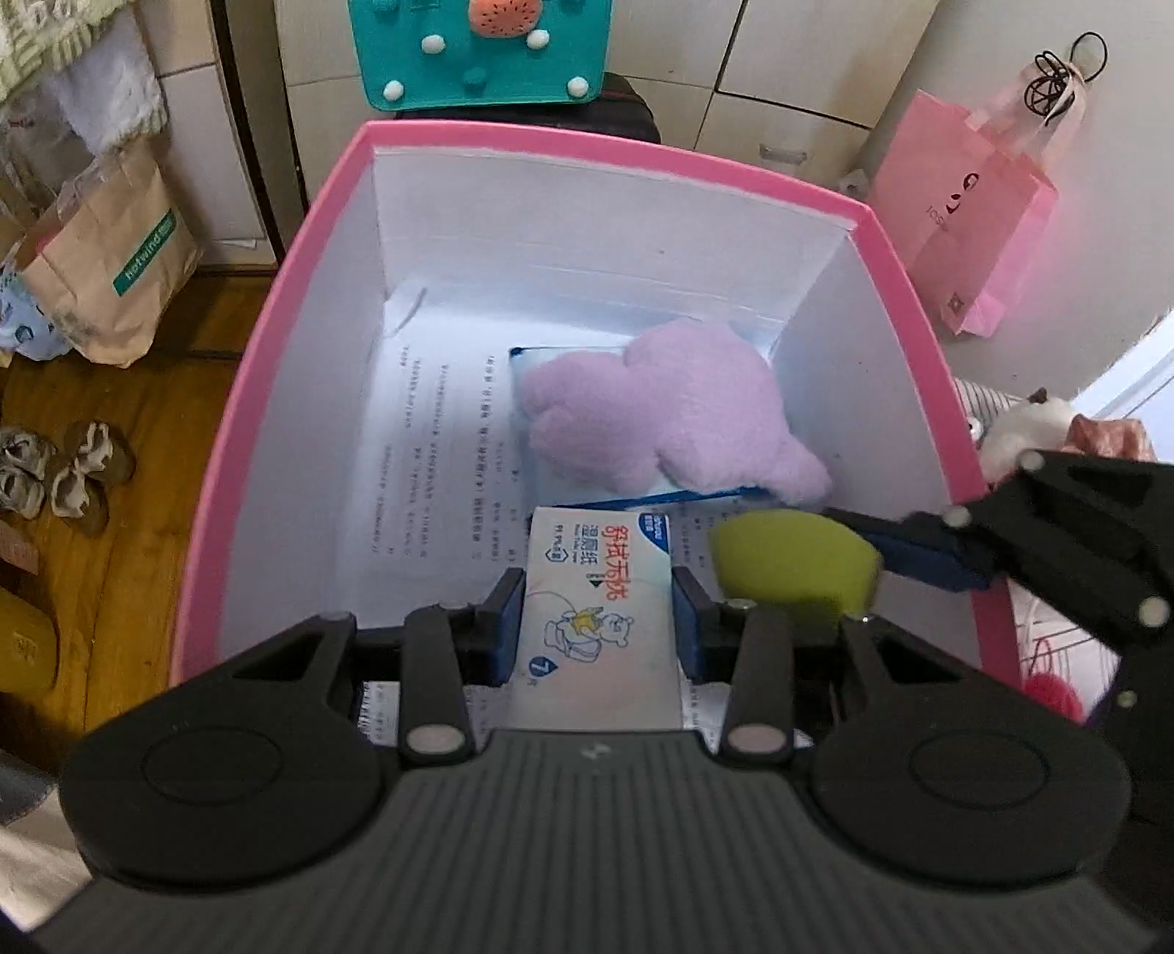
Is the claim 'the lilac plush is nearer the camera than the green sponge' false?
yes
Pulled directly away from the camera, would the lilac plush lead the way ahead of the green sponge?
yes
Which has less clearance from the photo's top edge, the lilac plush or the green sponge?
the lilac plush
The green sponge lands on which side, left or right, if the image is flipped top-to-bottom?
right
